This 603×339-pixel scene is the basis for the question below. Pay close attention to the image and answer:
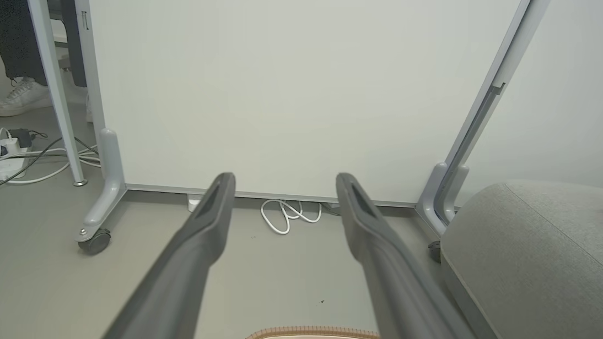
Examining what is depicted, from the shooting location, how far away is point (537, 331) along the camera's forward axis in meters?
0.417

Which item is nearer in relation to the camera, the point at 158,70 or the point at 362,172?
the point at 158,70

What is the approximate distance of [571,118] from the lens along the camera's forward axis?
775 millimetres

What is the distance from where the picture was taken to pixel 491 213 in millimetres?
548

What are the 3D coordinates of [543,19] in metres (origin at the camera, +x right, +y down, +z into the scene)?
(0.587, -0.365, 0.623)

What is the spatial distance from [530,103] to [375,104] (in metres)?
0.455

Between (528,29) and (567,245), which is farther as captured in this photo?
(528,29)

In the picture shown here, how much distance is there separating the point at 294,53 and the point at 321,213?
0.506 meters

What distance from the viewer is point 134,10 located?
1.717 ft

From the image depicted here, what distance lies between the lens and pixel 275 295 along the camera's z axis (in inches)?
24.15

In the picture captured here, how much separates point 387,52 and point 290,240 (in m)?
0.552

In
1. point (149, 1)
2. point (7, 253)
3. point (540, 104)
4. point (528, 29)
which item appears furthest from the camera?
point (540, 104)

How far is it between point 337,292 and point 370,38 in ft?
1.987

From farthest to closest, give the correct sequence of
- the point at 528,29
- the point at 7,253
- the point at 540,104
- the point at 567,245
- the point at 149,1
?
the point at 540,104 > the point at 528,29 > the point at 7,253 > the point at 149,1 > the point at 567,245

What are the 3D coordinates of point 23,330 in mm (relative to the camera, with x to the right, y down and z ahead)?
(-508, 297, 451)

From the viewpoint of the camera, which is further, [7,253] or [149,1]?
[7,253]

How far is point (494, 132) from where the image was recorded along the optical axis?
790 mm

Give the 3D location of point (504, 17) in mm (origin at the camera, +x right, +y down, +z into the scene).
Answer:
(486, -365, 621)

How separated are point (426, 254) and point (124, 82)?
0.930 m

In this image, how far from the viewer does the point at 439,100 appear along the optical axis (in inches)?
28.14

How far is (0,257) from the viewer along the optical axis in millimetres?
553

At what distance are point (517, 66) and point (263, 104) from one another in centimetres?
66.6

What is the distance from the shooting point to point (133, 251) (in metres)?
0.639
